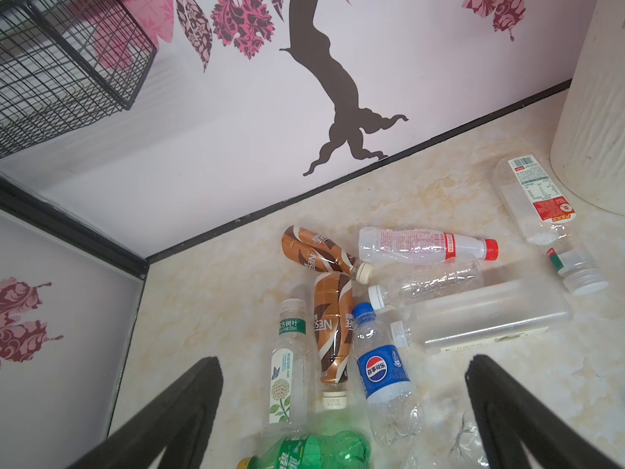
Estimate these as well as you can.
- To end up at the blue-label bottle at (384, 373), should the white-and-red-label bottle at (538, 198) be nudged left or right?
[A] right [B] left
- [B]
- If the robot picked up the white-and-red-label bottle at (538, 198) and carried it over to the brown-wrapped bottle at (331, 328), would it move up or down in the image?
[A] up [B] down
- [B]
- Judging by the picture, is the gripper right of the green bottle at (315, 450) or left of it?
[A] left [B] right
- [B]
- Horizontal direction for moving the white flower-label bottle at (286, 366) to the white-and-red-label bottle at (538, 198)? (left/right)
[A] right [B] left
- [A]
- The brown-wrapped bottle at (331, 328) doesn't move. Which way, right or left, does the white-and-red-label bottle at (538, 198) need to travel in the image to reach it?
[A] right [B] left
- [B]
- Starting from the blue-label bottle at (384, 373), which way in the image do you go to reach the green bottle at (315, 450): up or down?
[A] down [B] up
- [A]
